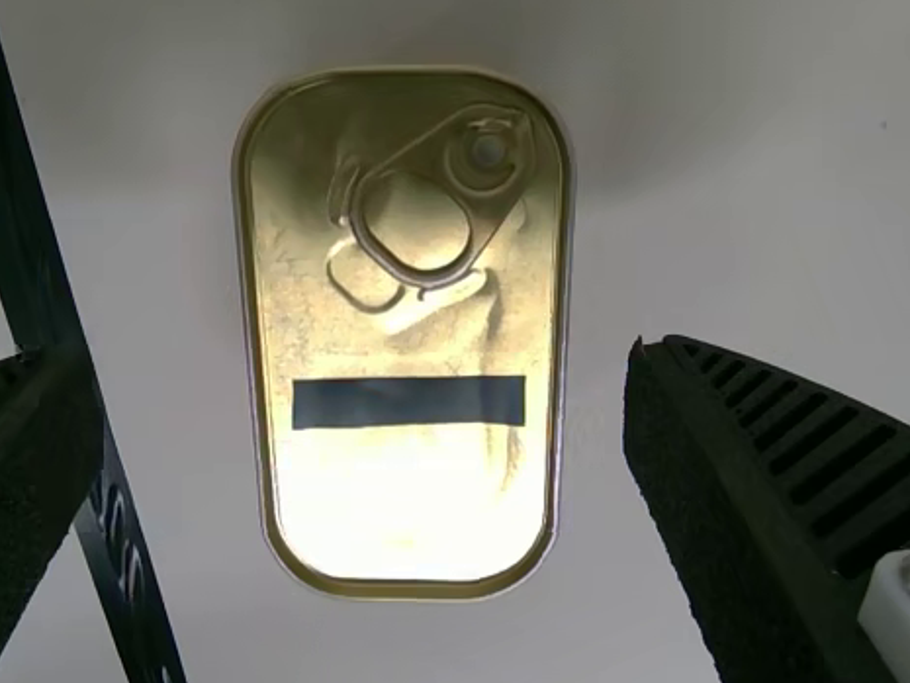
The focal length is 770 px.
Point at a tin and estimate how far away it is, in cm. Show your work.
Pixel: (408, 498)
Edge pixels: (245, 333), (564, 333)
Apparent size = 564 − 245 = 319 px
Actual size ≈ 5.8 cm
Distance from the camera = focal length × actual size ÷ apparent size = 770 × 5.8 ÷ 319 = 14.0 cm
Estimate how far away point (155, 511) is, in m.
0.207
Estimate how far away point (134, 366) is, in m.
0.193
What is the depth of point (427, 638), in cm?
21.8
